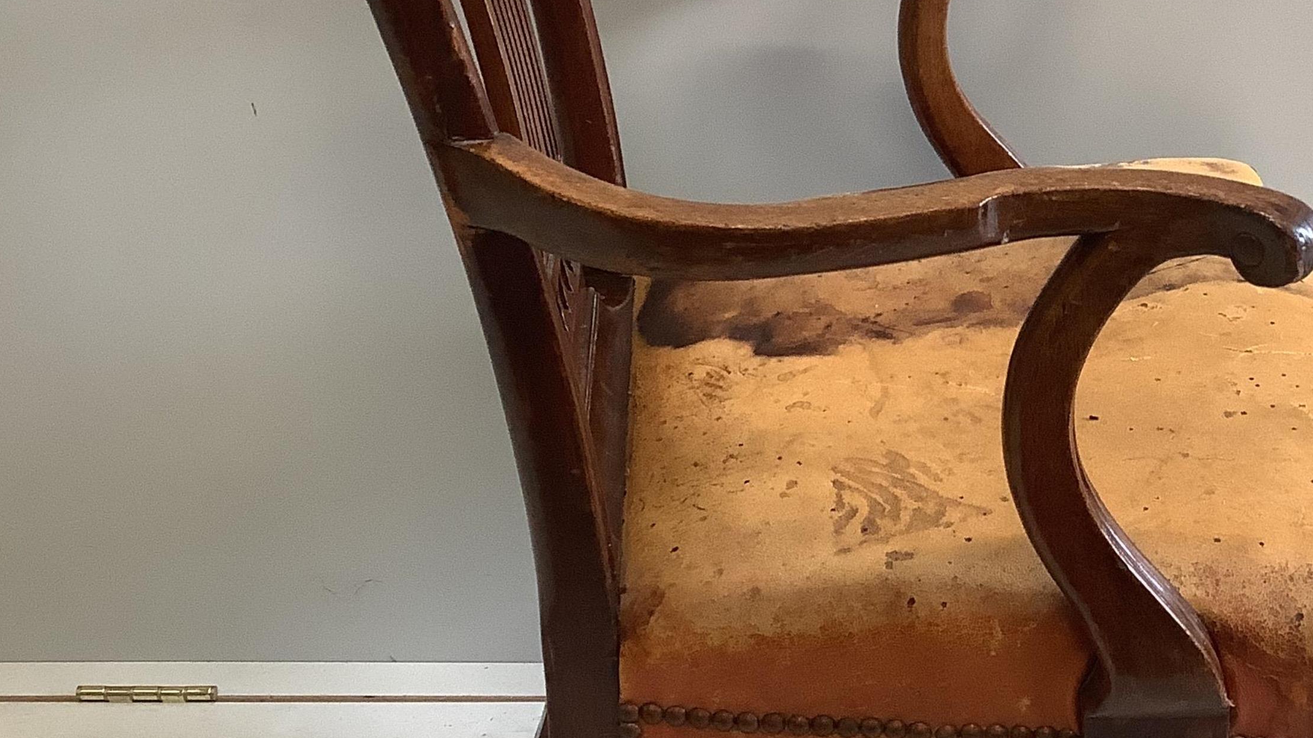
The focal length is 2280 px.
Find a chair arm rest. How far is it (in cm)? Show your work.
Location: (1050, 355)
Endpoints: (502, 135), (1226, 699)
Apparent size = sqrt((1226 - 502)^2 + (699 - 135)^2) = 918 px
Actual size ≈ 44.0 cm
Distance = focal length * actual size / apparent size = 2280 * 44.0 / 918 = 109.3 cm
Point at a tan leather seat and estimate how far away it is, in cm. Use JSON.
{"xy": [943, 584], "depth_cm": 118.4}
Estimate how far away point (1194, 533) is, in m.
1.202
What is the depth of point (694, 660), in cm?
120.3
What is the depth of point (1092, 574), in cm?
113.5
